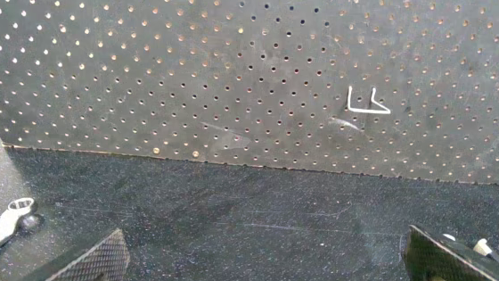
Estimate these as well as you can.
Query: If I put my fingers on the left side of the wrench @ (21, 207), from the camera's view, are they between the wrench @ (21, 207) and the bare metal hook @ (355, 110)? Format: JSON
Result: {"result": "no"}
Query: Trimming the image from the top edge downward, which of the wrench @ (21, 207) or the bare metal hook @ (355, 110) stays visible longer? Format: JSON
Result: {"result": "the wrench"}
Query: If the wrench @ (21, 207) is towed to the right on screen, is it being pulled toward the bare metal hook @ (355, 110)? Format: JSON
Result: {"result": "yes"}
